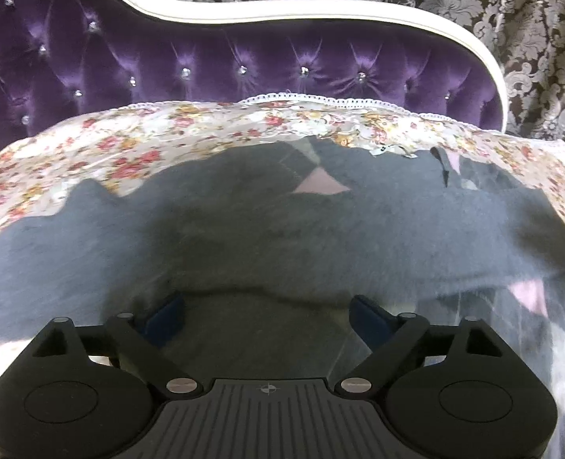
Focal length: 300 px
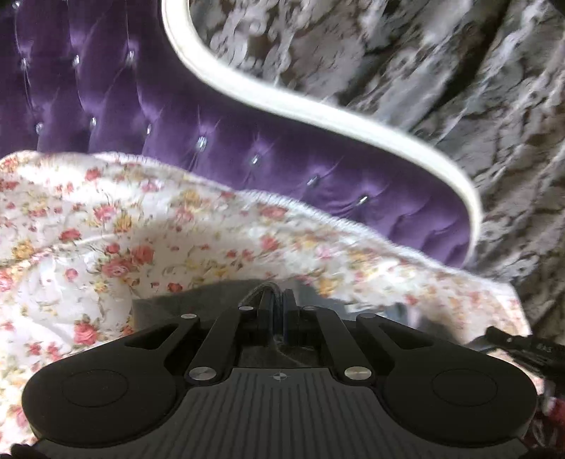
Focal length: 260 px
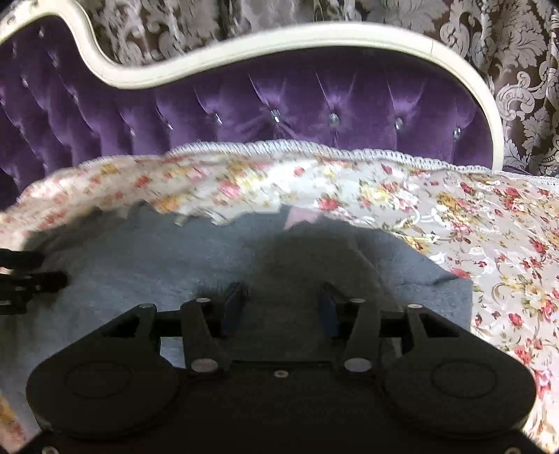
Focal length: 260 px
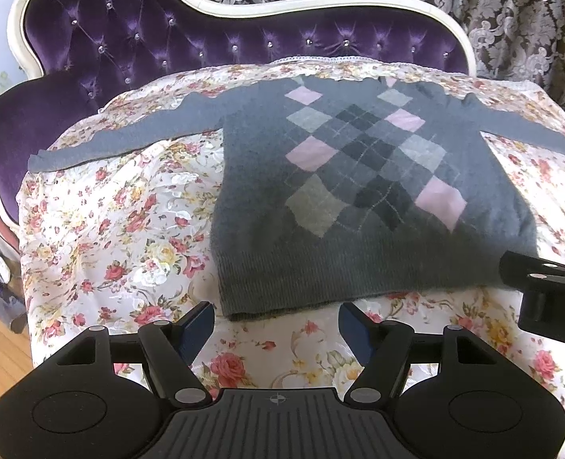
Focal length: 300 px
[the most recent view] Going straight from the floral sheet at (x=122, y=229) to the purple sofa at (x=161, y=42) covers 0.568m.
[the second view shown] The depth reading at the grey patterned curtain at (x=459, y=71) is 0.292m.
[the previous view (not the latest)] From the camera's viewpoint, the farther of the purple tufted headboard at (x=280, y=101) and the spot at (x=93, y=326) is the purple tufted headboard at (x=280, y=101).
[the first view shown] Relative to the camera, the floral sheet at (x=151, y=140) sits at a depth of 0.293m.
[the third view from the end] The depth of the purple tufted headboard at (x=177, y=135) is 0.352m.
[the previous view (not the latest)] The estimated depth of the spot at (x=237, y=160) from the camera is 0.309m.
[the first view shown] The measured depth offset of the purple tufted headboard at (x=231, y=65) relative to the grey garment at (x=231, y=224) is 0.204m.
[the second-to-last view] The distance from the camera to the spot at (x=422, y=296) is 0.140m.
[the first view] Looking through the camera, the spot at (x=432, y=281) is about 0.169m away.
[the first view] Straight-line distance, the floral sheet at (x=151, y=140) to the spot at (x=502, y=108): 0.666m.
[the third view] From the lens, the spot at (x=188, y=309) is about 0.083m away.
